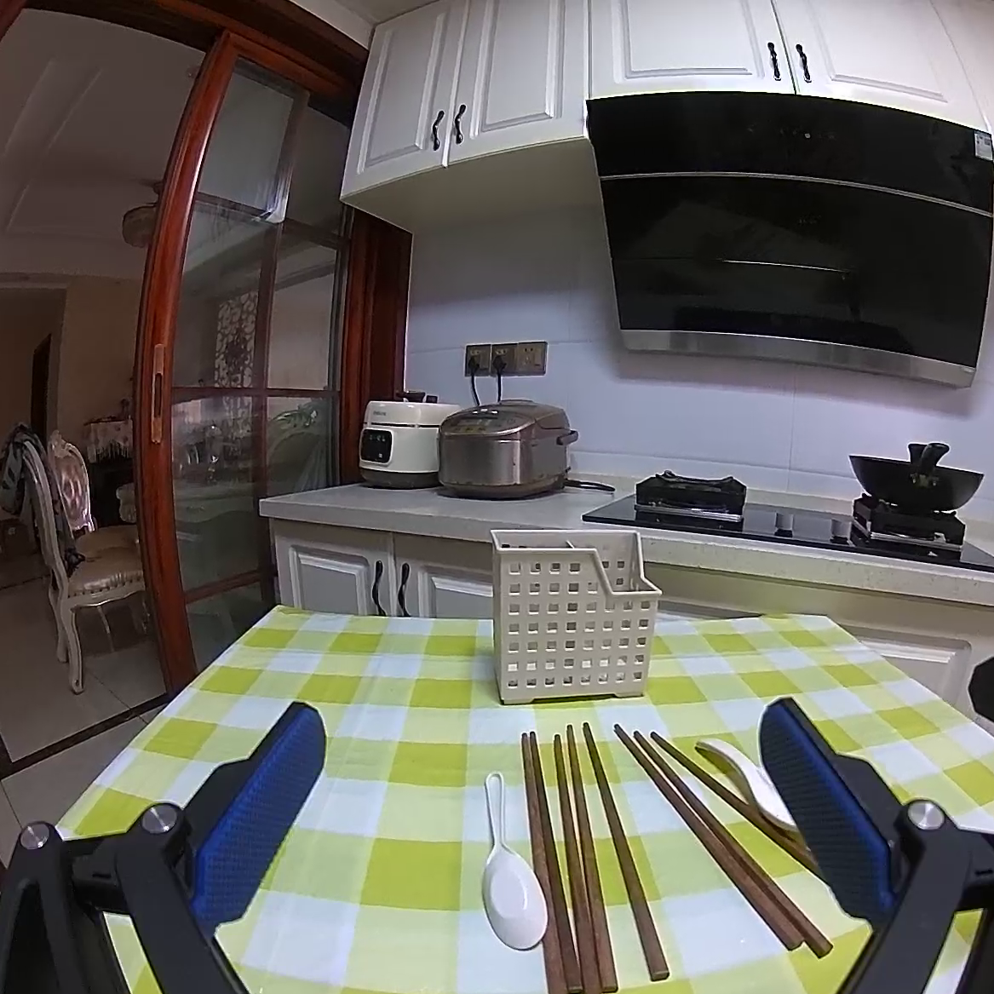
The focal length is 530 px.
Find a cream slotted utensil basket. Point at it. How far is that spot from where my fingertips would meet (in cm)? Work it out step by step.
Where the fingertips would meet: pixel (542, 696), depth ≈ 13.1 cm
Cream slotted utensil basket: pixel (574, 616), depth ≈ 45.7 cm
Forward = object depth - fingertip depth = 45.7 - 13.1 = 32.6 cm
Right of the fingertips ≈ 2.7 cm
Down from the fingertips ≈ 1.5 cm
Distance = √(forward² + right² + down²) = √(32.6² + 2.7² + 1.5²) = 32.7 cm
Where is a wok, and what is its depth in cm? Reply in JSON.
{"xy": [916, 483], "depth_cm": 77.0}
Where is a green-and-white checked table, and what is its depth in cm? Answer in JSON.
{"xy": [392, 680], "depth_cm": 50.5}
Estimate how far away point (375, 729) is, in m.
0.415
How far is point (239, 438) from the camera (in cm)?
119.0
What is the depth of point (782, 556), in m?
0.712
